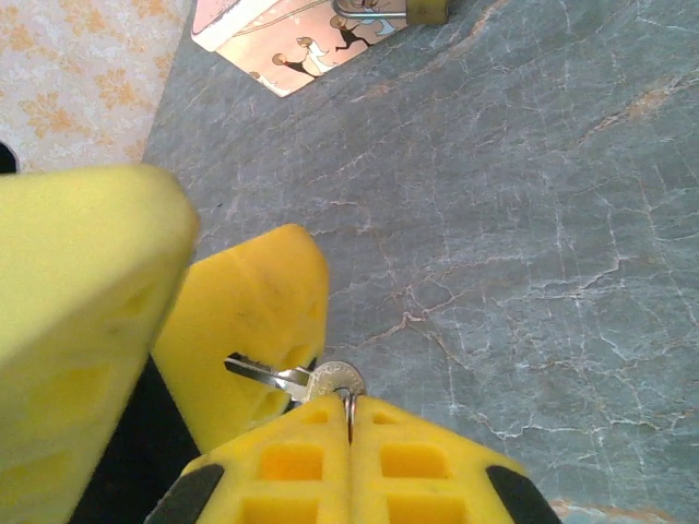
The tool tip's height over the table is 124mm.
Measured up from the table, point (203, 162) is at 0mm.
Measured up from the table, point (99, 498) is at 152mm.
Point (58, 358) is 184mm above the table.
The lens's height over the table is 202mm.
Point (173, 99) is 0mm above the table.
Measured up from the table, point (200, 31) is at 86mm.
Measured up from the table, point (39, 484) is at 178mm.
